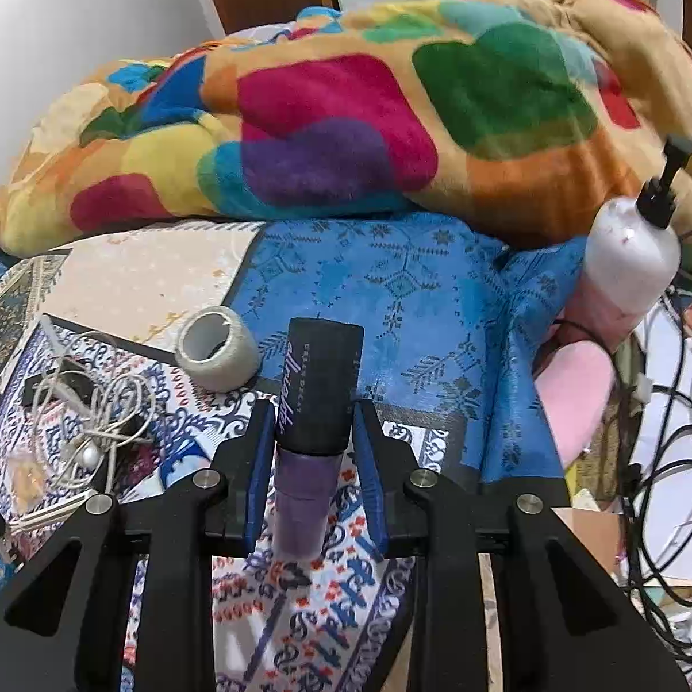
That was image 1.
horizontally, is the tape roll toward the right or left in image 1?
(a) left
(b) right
a
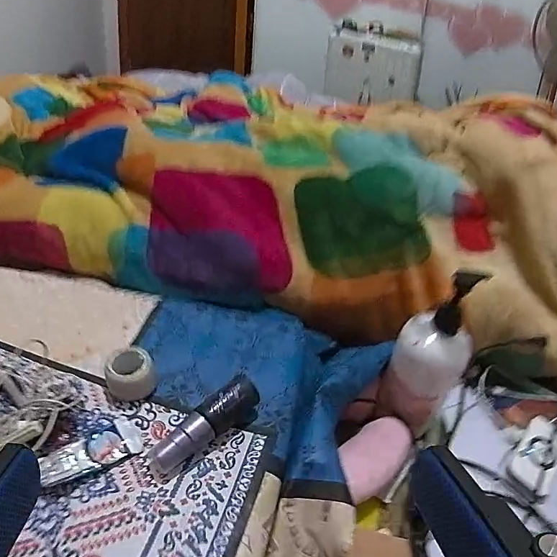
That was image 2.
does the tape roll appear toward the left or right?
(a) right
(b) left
b
